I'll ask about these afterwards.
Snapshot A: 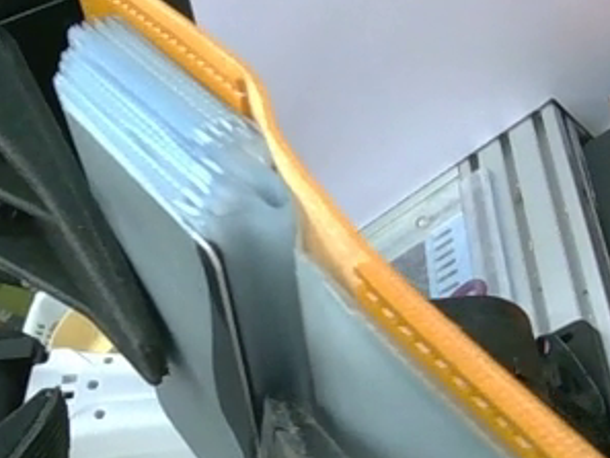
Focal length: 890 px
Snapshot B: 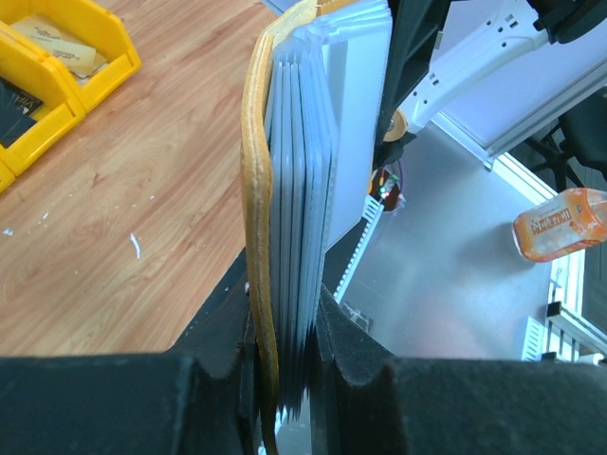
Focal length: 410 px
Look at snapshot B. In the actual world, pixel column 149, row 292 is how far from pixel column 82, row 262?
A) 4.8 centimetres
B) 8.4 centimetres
B) 8.4 centimetres
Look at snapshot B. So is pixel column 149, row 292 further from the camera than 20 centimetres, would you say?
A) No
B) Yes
B) Yes
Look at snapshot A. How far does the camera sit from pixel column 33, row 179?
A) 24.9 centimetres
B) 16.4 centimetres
B) 16.4 centimetres
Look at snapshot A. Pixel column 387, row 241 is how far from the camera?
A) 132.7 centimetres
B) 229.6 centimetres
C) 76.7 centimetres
C) 76.7 centimetres
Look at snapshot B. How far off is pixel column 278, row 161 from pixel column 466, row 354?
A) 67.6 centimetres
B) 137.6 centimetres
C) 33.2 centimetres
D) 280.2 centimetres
A) 67.6 centimetres
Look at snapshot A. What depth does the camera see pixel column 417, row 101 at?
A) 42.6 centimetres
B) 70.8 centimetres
B) 70.8 centimetres
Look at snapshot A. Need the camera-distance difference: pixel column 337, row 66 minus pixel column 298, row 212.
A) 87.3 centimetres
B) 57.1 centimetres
B) 57.1 centimetres
